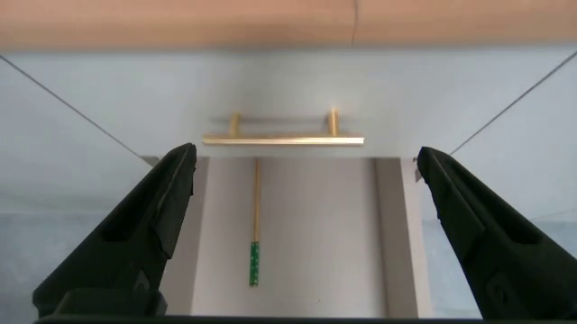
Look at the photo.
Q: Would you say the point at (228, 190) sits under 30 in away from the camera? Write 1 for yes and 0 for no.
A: 1
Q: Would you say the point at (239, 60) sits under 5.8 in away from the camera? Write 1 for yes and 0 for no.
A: 0
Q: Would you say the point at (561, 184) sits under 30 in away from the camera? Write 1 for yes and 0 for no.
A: 1
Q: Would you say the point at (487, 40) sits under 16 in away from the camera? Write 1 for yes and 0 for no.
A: 1
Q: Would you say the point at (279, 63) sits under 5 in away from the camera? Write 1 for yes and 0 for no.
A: 0
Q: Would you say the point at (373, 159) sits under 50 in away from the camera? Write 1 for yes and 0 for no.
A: 1
